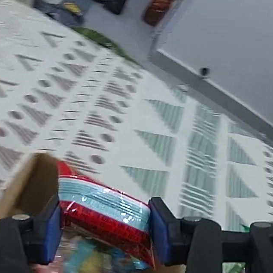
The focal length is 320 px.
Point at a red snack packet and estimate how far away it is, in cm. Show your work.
Position in the image: (105, 215)
Edges: (94, 238), (117, 191)
Apparent span = √((117 − 94)² + (238 − 191)²) = 52 px
Physical span ≈ 2.3 cm
Depth = focal length × physical span / apparent span = 320 × 2.3 / 52 = 14.2 cm
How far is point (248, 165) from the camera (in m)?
0.548
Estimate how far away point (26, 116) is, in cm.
40.8
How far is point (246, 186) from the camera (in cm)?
50.7
